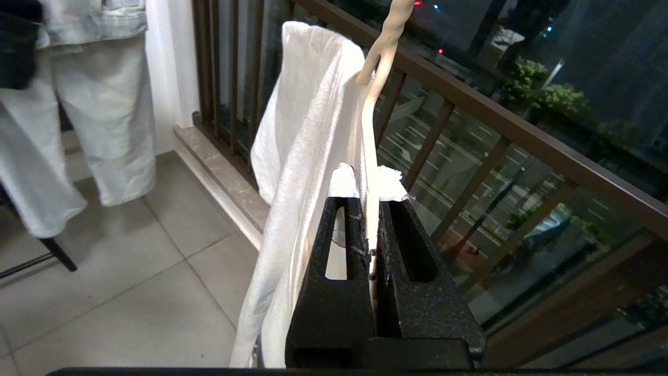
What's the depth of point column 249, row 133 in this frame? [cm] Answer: 106.8
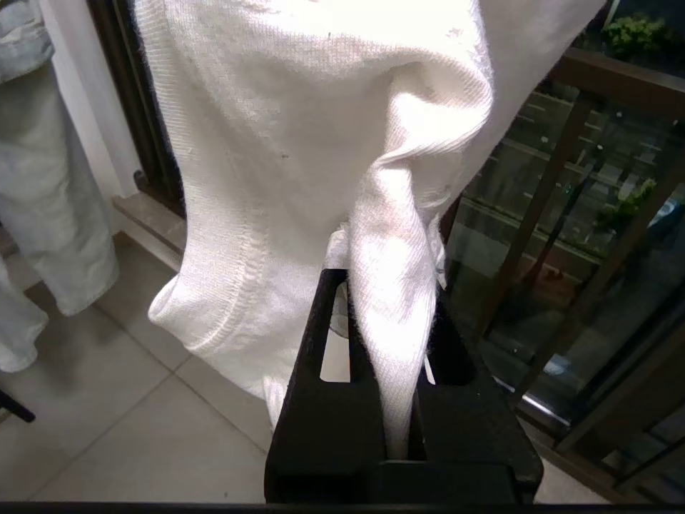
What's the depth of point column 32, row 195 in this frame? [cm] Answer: 75.7
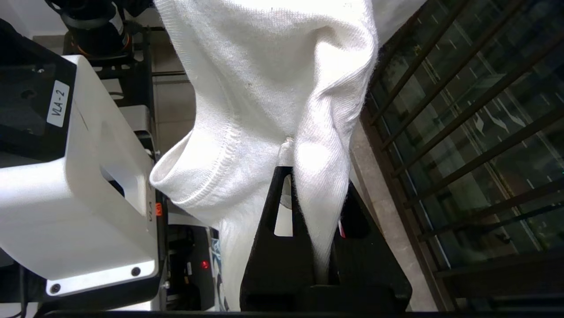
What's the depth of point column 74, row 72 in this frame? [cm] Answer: 23.3
